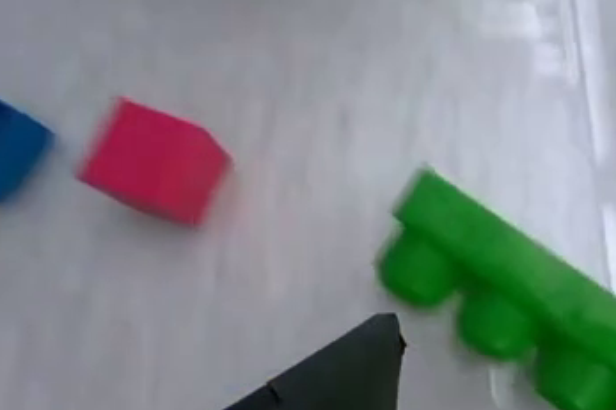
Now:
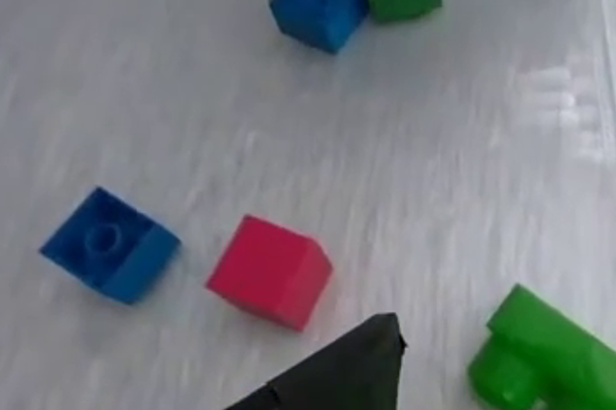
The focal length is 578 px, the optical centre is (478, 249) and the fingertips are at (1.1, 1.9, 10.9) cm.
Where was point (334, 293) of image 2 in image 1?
[233, 187]
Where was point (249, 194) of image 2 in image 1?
[129, 79]
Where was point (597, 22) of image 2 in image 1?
out of view
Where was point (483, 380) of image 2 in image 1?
[393, 274]
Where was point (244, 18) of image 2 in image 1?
out of view
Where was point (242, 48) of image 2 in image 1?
out of view
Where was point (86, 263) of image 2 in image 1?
out of view
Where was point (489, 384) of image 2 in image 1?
[399, 277]
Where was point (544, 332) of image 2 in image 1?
[460, 223]
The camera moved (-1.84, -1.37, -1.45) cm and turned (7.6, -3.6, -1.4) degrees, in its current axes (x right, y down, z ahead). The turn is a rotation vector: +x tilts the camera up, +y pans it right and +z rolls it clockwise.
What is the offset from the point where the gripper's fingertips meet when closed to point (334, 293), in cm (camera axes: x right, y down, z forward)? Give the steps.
In image 1: (233, 187)
Lens distortion: small
With the camera's turn undone = (233, 187) rotated by (-7.6, 3.6, 1.4) degrees = (277, 259)
Parallax in x = 277 - 334 = -57 px
Pixels from centre = 277 - 478 = -201 px
Depth = (focal length * move right - pixels from centre * move ahead) / parallax = (578 * (-1.84) - (-201) * (-1.45)) / (-57) = (-1063.52 - 291.45) / (-57) = -1354.97 / (-57) = 23.8 cm
Right of the camera = (x - centre x) * depth / focal length = (334 - 478) * 23.8 / 578 = -5.9 cm
Down from the camera = (y - centre y) * depth / focal length = (293 - 249) * 23.8 / 578 = 1.8 cm
From the fingertips = (right, down, depth) - fingertips = (-5.9, 1.8, 23.8) - (1.1, 1.9, 10.9) = (-7.0, -0.1, 12.9) cm
Would the fingertips close on that exact spot? no
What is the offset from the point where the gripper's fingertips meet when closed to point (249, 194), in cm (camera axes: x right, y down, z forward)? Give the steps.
In image 1: (129, 79)
Lens distortion: small
With the camera's turn undone = (129, 79) rotated by (-7.6, 3.6, 1.4) degrees = (189, 156)
Parallax in x = 189 - 249 = -60 px
Pixels from centre = 189 - 478 = -289 px
Depth = (focal length * move right - pixels from centre * move ahead) / parallax = (578 * (-1.84) - (-289) * (-1.45)) / (-60) = (-1063.52 - 419.05) / (-60) = -1482.57 / (-60) = 24.7 cm
Right of the camera = (x - centre x) * depth / focal length = (249 - 478) * 24.7 / 578 = -9.8 cm
Down from the camera = (y - centre y) * depth / focal length = (194 - 249) * 24.7 / 578 = -2.4 cm
From the fingertips = (right, down, depth) - fingertips = (-9.8, -2.4, 24.7) - (1.1, 1.9, 10.9) = (-10.9, -4.3, 13.8) cm
Would the fingertips close on that exact spot? no
